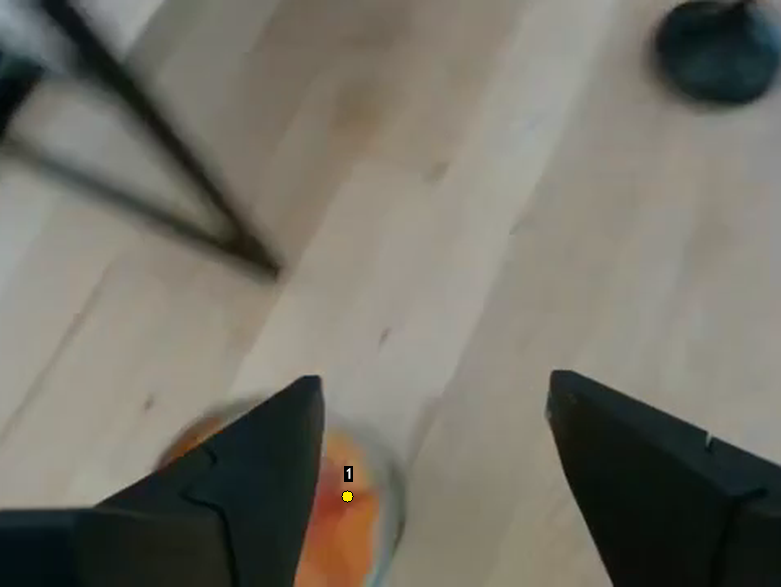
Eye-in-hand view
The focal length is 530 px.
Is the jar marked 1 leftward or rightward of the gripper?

Left, judging by the image.

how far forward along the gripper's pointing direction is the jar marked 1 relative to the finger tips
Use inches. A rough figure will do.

About 4 inches, forward only.

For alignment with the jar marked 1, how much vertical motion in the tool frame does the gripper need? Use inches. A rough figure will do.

Just 4 inches down.

